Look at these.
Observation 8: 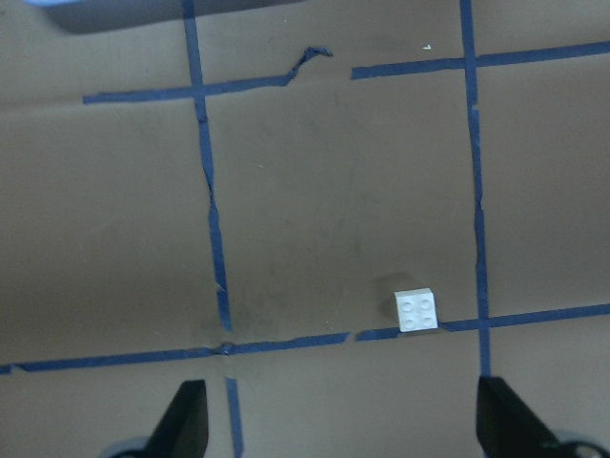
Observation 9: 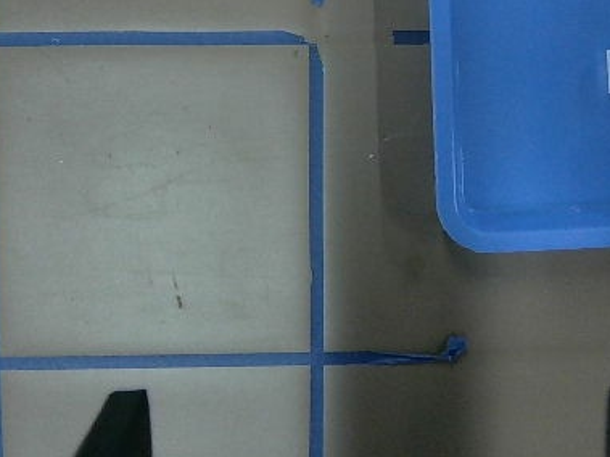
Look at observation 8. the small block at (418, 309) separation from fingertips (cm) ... 24.0
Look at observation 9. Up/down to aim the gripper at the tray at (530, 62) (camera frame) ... up
